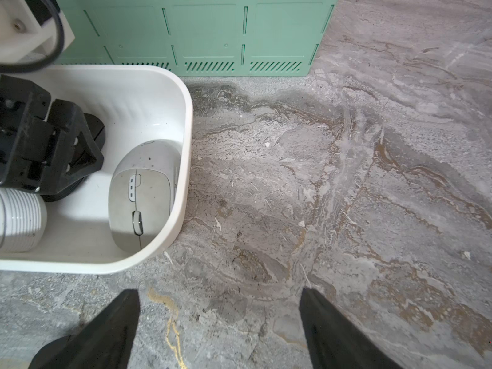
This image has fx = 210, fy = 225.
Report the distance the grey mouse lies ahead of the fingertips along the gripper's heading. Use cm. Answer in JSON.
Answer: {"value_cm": 9.6}
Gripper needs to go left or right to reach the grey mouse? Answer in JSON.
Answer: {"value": "left"}
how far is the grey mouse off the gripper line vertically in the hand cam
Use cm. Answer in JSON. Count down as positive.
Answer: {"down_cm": -0.7}
